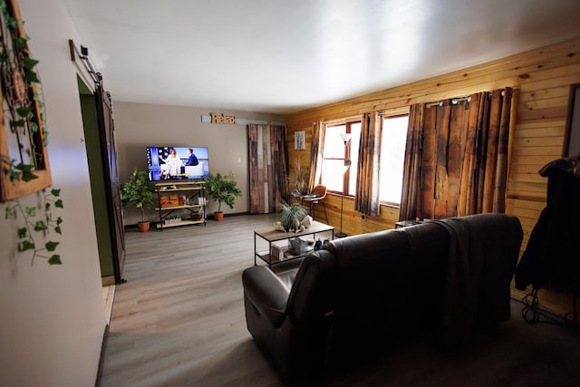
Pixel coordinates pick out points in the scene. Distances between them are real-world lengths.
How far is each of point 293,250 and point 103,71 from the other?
9.98 ft

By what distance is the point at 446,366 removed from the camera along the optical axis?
1782 mm

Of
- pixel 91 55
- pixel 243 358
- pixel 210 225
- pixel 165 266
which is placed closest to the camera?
pixel 243 358

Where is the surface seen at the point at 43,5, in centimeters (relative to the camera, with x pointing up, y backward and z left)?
(89, -126, 116)

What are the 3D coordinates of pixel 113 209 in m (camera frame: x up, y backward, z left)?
(-0.17, -2.81, 1.86)

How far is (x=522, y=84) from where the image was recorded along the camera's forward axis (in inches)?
101

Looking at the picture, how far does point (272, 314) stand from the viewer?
5.13 feet

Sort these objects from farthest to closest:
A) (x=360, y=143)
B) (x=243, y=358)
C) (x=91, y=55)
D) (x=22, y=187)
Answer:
(x=360, y=143), (x=91, y=55), (x=243, y=358), (x=22, y=187)

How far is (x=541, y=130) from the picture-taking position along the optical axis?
2.46m

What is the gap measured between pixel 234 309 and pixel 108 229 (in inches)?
62.4

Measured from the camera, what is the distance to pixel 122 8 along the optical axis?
1.79 meters

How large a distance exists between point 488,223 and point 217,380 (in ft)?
6.94

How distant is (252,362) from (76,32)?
279 centimetres

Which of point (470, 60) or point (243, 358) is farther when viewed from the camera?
point (470, 60)

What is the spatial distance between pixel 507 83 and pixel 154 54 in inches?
139

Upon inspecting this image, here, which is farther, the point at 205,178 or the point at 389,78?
the point at 205,178

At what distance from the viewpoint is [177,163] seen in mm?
5184

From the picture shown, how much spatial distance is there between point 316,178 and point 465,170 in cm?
279

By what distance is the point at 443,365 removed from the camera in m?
1.79

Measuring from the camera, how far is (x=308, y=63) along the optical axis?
9.42 ft

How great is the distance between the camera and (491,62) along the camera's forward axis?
2779mm

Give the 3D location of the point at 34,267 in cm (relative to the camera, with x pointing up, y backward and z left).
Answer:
(-25, -90, 86)
